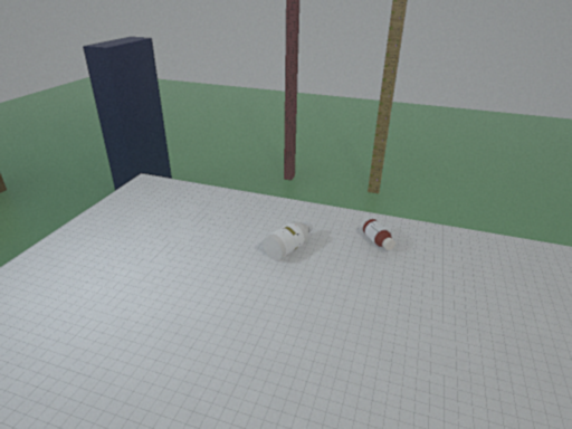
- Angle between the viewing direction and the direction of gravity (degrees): 59°
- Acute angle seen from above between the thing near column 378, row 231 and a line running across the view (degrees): 68°
